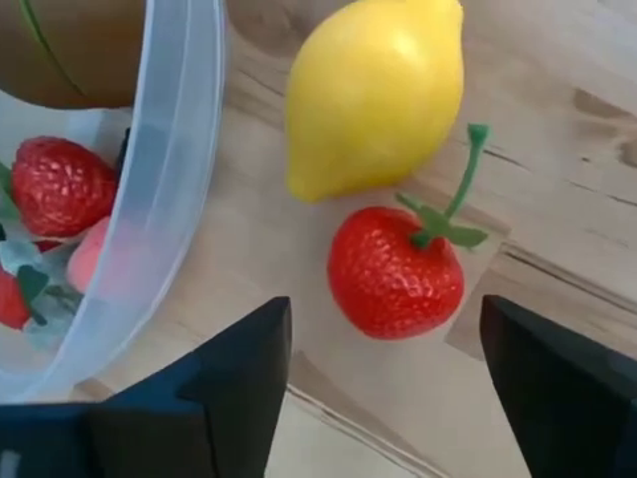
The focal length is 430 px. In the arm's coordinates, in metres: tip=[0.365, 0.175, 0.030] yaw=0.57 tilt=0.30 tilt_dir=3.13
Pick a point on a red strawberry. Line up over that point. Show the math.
Red strawberry: pixel (64, 179)
Spot straight below the gripper: (392, 309)
Offset right in the picture ≈ -0.097 m
Offset up in the picture ≈ 0.032 m
Picture right, in the arm's axes = (cos(yaw), sin(yaw)) = (cos(0.57), sin(0.57)) = (0.842, 0.540)
Picture up, in the arm's axes = (-sin(yaw), cos(yaw)) = (-0.540, 0.842)
Move = offset right * picture right + offset up * picture up = -0.097 * (0.842, 0.540) + 0.032 * (-0.540, 0.842) = (-0.099, -0.025) m
Goal = tip + move = (0.365, 0.175) + (-0.099, -0.025) = (0.266, 0.150) m
Length of the move = sqrt((-0.099)^2 + (-0.025)^2) = 0.102 m
Lined up already (within 0.02 m)? 0.102 >= 0.02, so no
